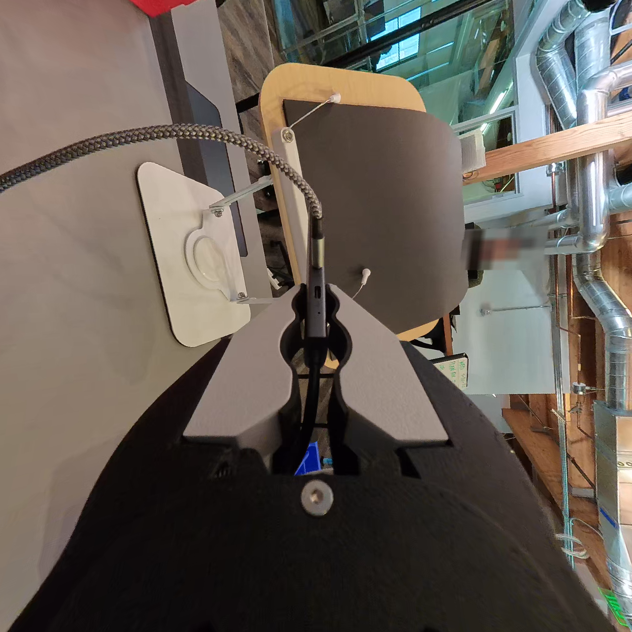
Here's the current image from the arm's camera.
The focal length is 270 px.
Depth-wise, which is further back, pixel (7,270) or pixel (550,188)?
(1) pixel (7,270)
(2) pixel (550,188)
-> 2
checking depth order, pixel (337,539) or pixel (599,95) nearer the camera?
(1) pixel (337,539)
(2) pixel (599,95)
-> 1
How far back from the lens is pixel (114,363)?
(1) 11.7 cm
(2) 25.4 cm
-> 2
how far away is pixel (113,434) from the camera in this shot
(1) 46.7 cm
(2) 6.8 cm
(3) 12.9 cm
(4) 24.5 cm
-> 4
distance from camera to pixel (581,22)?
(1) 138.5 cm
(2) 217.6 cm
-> 2
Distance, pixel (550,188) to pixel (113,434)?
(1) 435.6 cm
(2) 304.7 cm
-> 1
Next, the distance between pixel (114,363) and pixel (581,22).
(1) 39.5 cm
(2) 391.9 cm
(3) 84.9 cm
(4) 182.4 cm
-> 2
